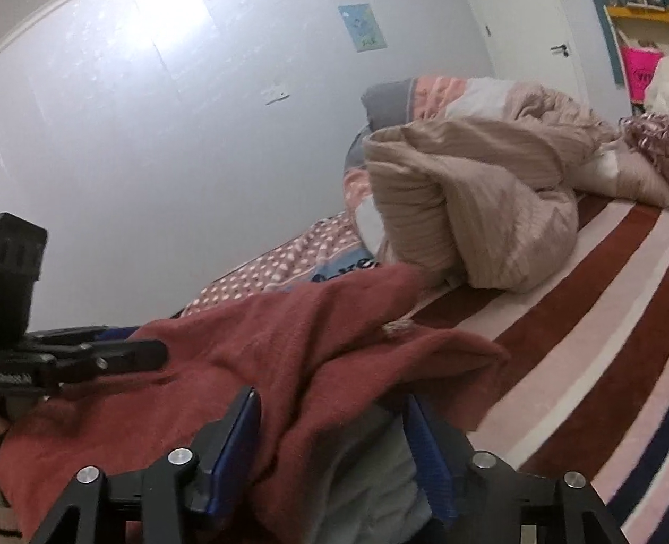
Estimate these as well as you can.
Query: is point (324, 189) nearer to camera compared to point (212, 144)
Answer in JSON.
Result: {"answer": false}
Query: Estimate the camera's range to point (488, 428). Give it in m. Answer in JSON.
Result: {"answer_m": 0.3}
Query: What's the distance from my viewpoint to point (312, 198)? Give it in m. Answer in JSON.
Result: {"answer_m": 2.1}
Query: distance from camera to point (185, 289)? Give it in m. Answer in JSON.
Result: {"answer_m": 1.9}
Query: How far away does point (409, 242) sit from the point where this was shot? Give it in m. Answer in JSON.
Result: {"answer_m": 0.4}
